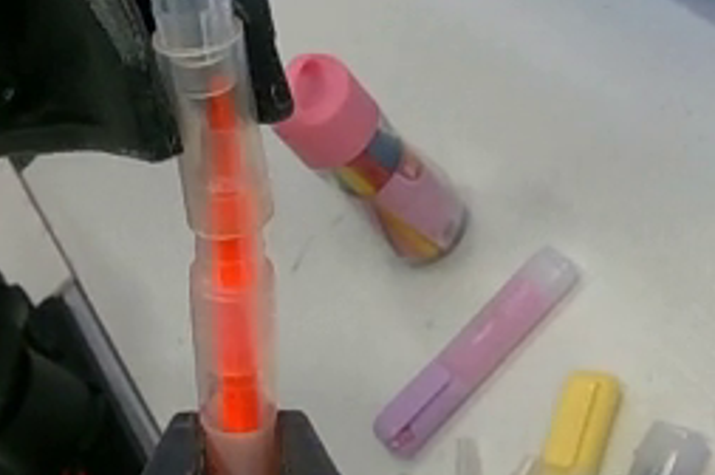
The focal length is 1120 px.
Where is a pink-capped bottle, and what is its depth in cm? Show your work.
Location: (337, 128)
Endpoints: (340, 188), (394, 134)
Size in pixels = √((394 − 340)² + (188 − 134)²) = 76 px
Real size ≈ 3.4 cm
Distance from the camera = focal length × real size ÷ size in pixels = 1120 × 3.4 ÷ 76 = 50.1 cm
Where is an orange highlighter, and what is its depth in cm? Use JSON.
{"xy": [199, 43], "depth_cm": 11.3}
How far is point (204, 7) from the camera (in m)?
0.112
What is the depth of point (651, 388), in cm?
45.9
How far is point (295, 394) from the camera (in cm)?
56.6
